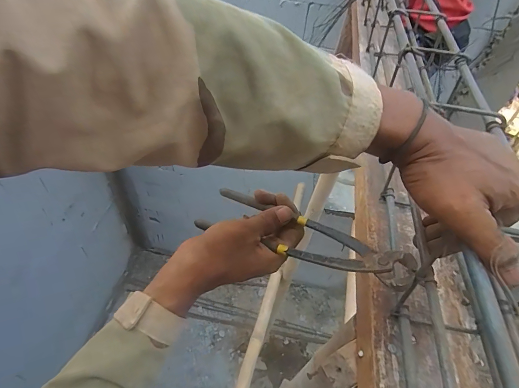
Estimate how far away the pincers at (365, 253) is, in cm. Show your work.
Endpoints: (221, 194), (417, 265)
Physical span ≈ 21.2 cm
Apparent span = √((417 - 221)² + (265 - 194)²) = 208 px
Focal length ≈ 320 px
Distance from the camera = focal length × physical span / apparent span = 320 × 21.2 / 208 = 32.6 cm
